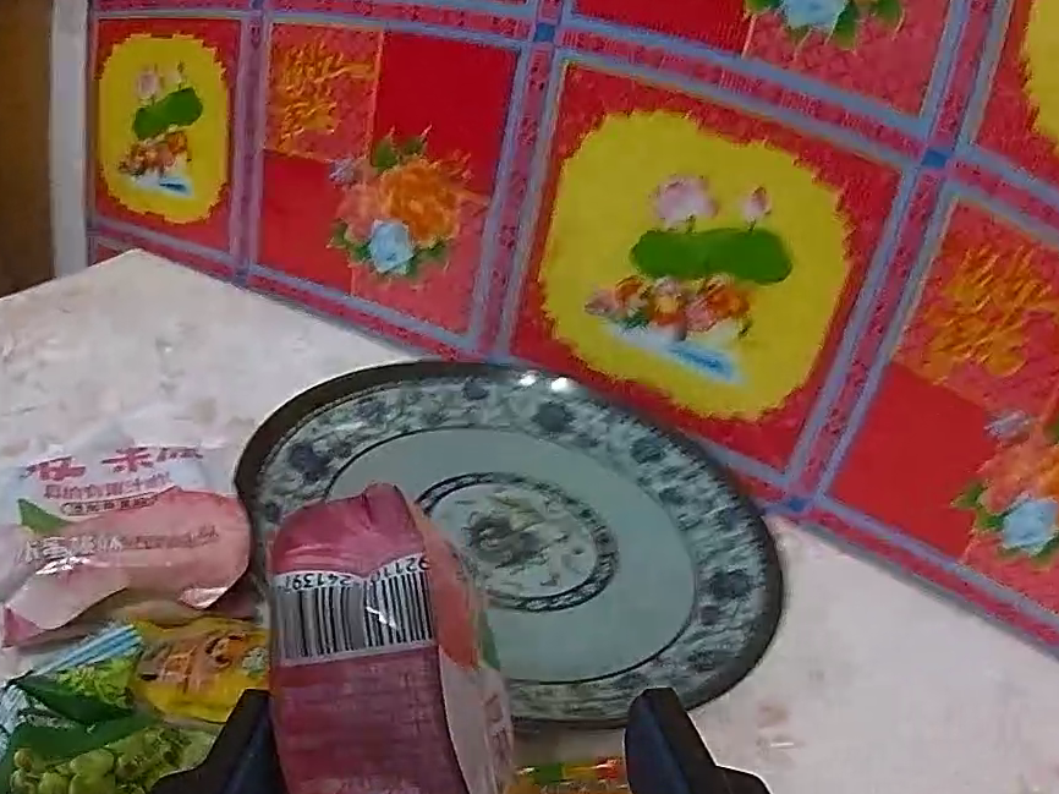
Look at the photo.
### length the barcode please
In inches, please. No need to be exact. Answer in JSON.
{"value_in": 1}

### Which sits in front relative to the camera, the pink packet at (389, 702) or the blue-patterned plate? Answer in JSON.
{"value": "pink packet"}

